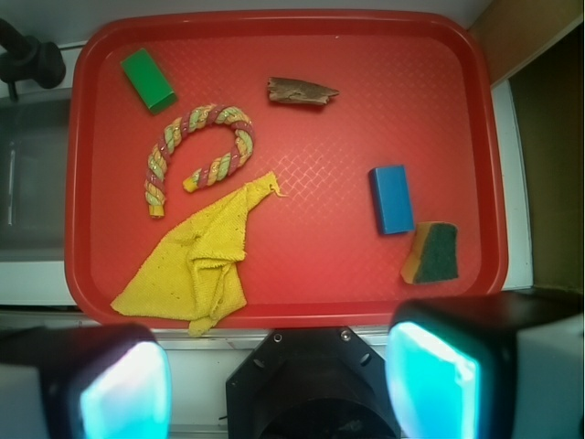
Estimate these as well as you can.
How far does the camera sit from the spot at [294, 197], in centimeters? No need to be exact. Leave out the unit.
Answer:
31
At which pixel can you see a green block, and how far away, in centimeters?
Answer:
[149, 80], 31 cm
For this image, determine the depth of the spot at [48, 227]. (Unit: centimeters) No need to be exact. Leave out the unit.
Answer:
32
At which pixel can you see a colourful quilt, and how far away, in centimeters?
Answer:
Can't see any colourful quilt
